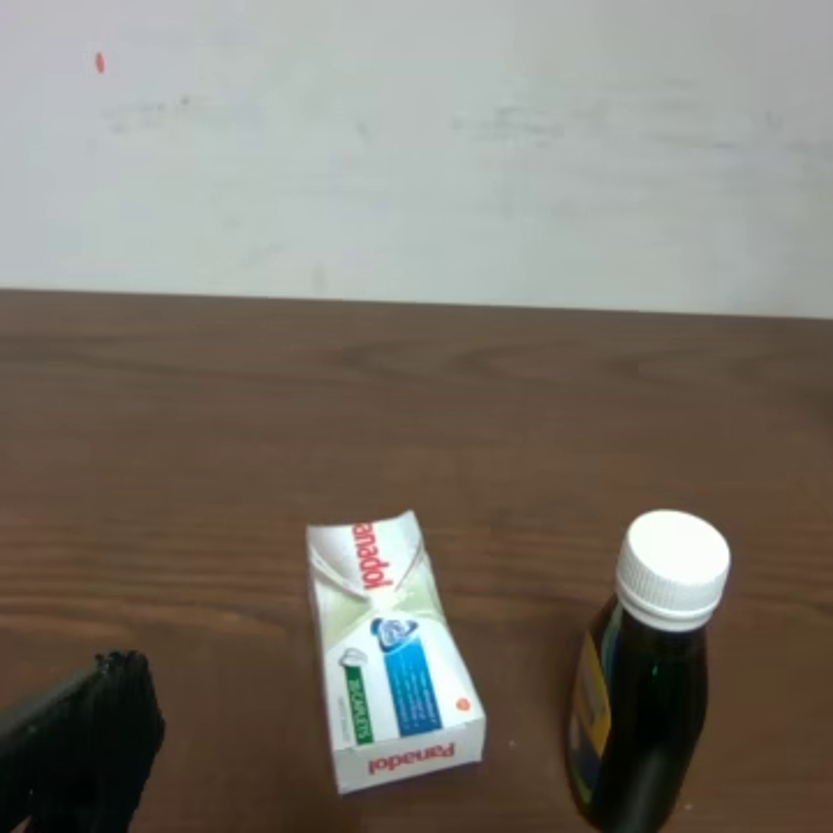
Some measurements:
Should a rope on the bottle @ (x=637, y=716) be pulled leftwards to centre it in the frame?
yes

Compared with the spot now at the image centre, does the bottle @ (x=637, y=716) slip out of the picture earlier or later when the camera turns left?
earlier

